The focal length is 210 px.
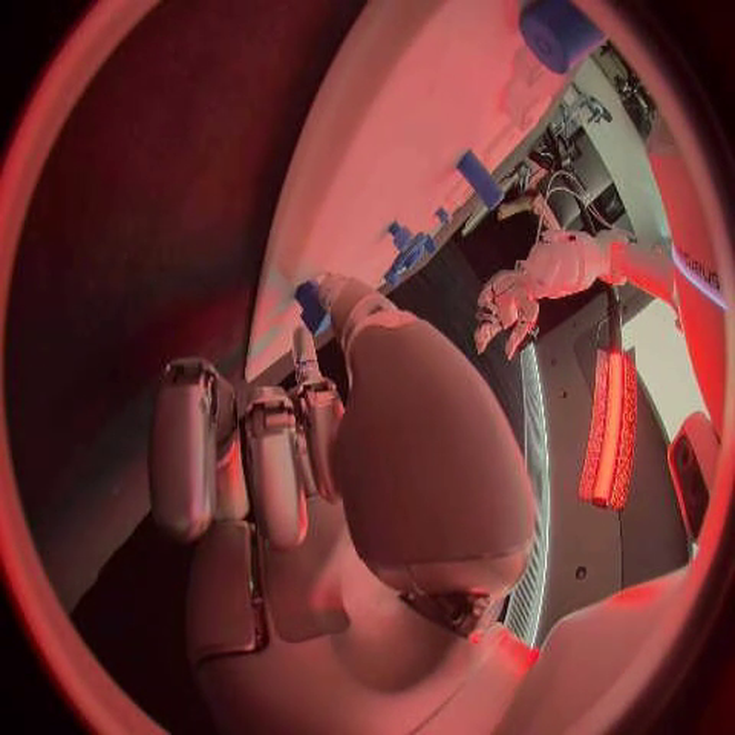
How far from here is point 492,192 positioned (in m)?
0.11

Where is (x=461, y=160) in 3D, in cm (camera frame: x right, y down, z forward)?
(6.9, -11.6, 10.7)

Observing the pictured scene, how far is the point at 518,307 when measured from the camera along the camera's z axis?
0.31 metres

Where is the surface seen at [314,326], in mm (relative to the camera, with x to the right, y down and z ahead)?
(-28, -19, 119)

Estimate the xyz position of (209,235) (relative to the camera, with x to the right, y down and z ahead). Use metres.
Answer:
(-0.052, -0.036, 0.053)

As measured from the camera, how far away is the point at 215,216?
0.165 ft

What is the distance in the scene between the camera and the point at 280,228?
7.3 cm

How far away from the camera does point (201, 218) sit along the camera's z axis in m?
0.05

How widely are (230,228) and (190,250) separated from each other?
16 millimetres

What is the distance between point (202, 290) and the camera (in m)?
0.07

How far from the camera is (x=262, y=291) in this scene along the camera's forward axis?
0.10m

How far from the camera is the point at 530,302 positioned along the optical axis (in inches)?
11.63

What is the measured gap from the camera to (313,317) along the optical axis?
0.379 ft
